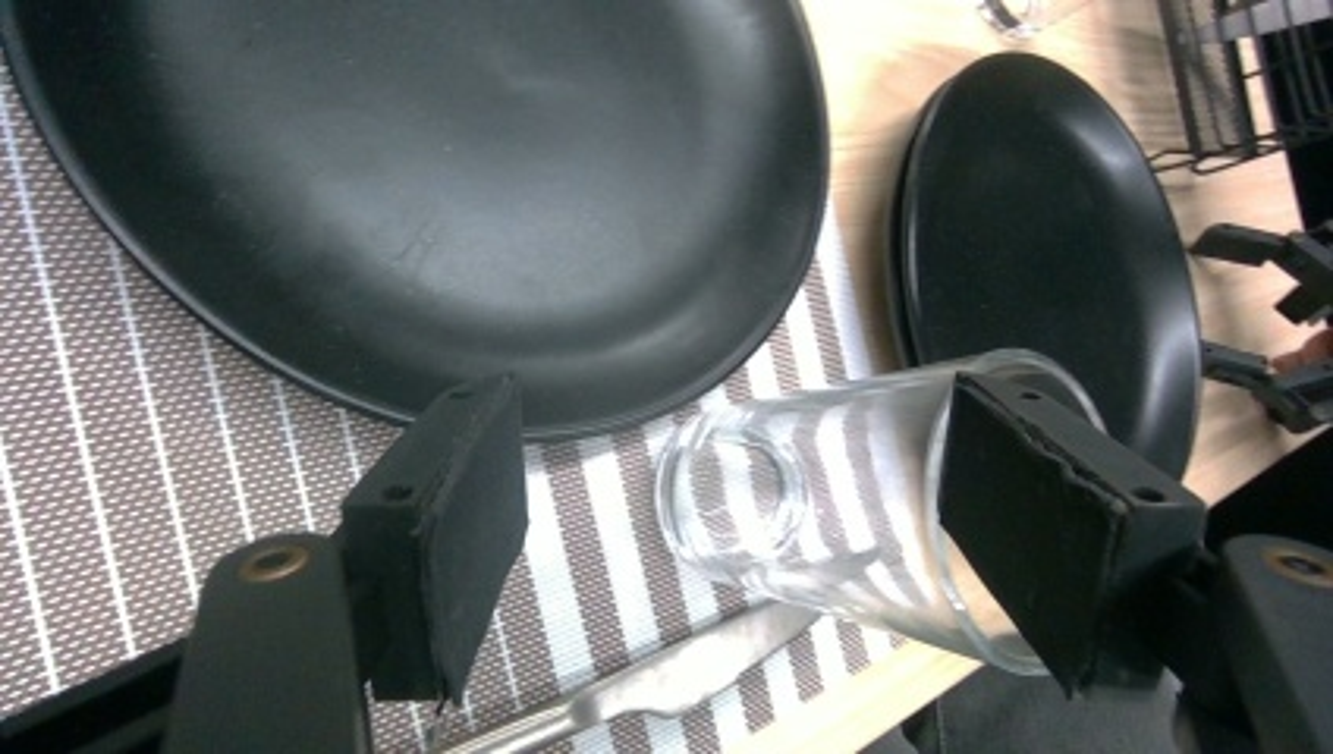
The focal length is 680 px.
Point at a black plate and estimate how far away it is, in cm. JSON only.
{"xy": [448, 193], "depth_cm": 18.5}
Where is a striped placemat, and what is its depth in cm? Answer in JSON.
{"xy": [177, 457], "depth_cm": 15.4}
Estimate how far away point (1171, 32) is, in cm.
38.2
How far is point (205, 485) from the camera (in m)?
0.156
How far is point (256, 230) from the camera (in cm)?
15.6
